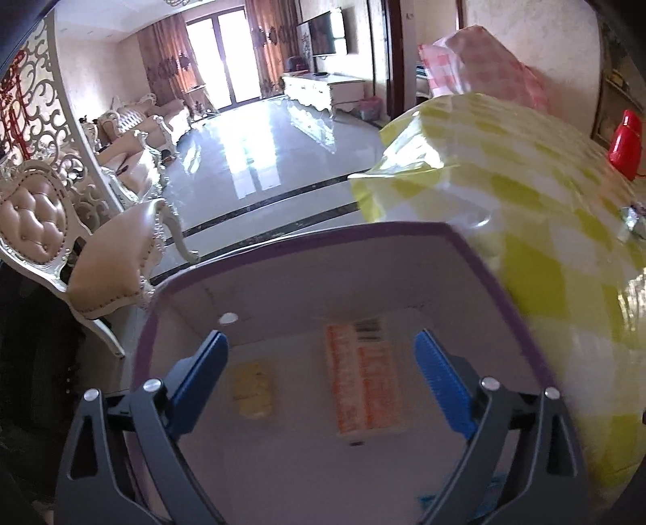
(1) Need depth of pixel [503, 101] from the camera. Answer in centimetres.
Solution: 54.6
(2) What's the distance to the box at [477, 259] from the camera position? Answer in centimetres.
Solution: 15.6
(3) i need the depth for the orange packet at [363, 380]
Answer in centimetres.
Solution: 17.6
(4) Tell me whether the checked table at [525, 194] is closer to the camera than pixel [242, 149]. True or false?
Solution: true
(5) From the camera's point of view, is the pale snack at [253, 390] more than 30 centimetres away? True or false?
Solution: false
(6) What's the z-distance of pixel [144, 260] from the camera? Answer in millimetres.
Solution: 746
